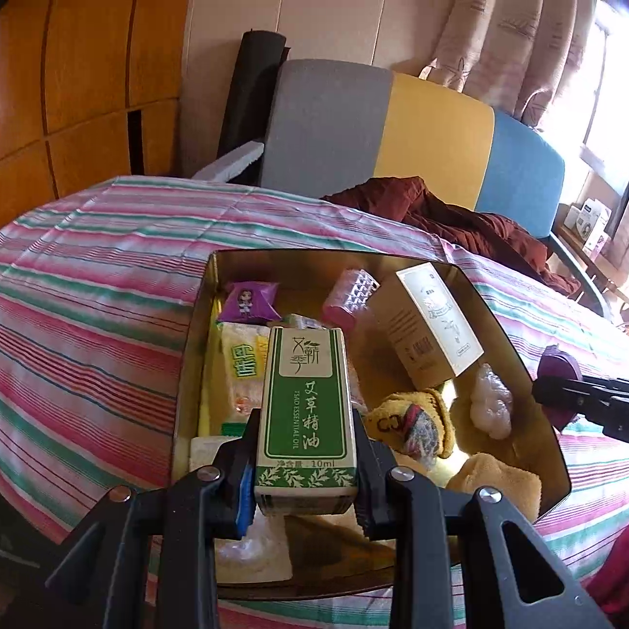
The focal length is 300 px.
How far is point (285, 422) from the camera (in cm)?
9.3
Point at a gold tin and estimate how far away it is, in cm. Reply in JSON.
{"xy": [517, 363], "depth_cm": 22.1}
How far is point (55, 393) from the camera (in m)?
0.196
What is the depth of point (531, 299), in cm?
40.5
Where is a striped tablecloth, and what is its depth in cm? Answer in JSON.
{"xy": [69, 300], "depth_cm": 27.0}
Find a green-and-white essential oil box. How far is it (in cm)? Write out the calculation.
Pixel: (306, 411)
Opposite edges: (260, 418), (353, 423)
Size in the image = sqrt((353 - 260)^2 + (423 - 418)^2) = 93 px
Real size ≈ 3.0 cm
Depth = focal length * real size / size in the image = 300 * 3.0 / 93 = 9.7 cm
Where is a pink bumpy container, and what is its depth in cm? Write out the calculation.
Pixel: (352, 300)
Opposite edges: (332, 289), (363, 308)
Size in the image = sqrt((363 - 332)^2 + (308 - 289)^2) = 36 px
Real size ≈ 3.4 cm
Depth = focal length * real size / size in the image = 300 * 3.4 / 36 = 28.3 cm
